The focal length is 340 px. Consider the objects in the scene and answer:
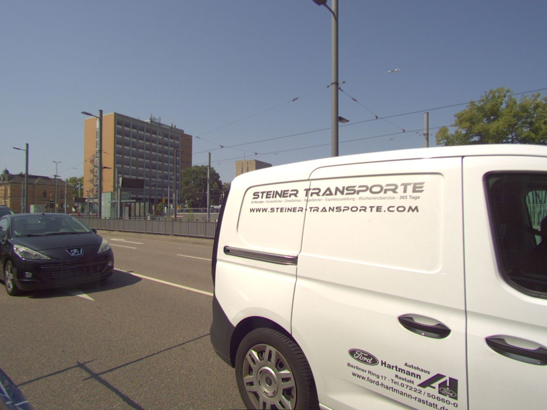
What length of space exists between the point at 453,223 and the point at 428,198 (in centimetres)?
17

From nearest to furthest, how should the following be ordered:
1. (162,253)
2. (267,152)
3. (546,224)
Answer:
(546,224) < (267,152) < (162,253)

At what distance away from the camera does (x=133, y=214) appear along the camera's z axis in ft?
141

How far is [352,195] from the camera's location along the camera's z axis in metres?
1.93

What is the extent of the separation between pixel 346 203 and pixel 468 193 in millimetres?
636

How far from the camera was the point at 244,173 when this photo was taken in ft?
8.77

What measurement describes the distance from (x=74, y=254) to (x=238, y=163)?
4.76 metres

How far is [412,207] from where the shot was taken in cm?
168

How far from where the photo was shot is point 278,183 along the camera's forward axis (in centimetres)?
243

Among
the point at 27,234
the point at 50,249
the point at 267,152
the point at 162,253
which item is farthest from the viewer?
the point at 162,253

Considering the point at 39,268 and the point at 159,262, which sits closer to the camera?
the point at 39,268

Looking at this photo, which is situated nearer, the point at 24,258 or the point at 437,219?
the point at 437,219

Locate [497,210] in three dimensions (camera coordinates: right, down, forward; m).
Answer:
(0.99, 0.02, 1.53)

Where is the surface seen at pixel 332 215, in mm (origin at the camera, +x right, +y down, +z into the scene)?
(336, 57, 1960)

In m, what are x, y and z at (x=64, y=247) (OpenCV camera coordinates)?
(-3.69, 0.73, 5.92)

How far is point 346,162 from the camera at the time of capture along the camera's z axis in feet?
6.87

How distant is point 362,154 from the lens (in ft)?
6.61

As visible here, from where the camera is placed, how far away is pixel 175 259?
10.8 m

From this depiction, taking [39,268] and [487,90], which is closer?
[487,90]

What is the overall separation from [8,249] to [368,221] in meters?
6.55

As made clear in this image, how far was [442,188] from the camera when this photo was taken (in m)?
1.66

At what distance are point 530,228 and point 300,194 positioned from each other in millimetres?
1217

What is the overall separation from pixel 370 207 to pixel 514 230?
66 cm
